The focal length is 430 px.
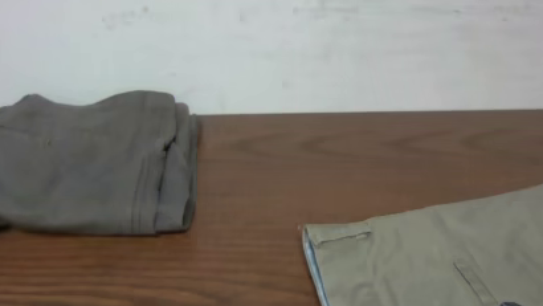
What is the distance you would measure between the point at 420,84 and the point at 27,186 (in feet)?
1.616

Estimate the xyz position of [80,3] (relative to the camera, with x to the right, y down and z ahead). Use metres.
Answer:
(-0.239, -0.186, 0.551)

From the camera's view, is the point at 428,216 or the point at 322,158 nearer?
the point at 428,216

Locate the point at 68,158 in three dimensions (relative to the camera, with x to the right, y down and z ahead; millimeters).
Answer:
(-196, 5, 419)

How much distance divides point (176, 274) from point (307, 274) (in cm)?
10.5

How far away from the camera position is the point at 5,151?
432 mm

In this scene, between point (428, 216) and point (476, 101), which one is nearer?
point (428, 216)

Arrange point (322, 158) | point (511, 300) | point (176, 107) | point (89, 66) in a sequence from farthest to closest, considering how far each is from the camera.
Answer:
point (89, 66), point (176, 107), point (322, 158), point (511, 300)

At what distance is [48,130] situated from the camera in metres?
0.464

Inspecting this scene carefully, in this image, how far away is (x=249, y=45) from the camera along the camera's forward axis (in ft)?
1.887

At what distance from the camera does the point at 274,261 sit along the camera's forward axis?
0.353 m

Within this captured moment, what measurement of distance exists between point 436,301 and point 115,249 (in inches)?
10.43

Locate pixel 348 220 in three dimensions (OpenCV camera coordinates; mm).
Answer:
(73, 64, 400)

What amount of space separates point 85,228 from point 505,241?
0.364 m

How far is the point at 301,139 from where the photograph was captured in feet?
1.794

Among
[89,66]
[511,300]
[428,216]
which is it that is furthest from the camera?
[89,66]

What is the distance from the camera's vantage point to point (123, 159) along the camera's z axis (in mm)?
421

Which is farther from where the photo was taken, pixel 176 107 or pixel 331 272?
pixel 176 107

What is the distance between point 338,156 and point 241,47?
198mm

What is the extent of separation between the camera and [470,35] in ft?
1.860

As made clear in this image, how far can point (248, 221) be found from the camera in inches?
15.80

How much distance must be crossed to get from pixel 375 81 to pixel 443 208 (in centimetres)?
24.2

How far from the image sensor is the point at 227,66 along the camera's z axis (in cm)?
58.7
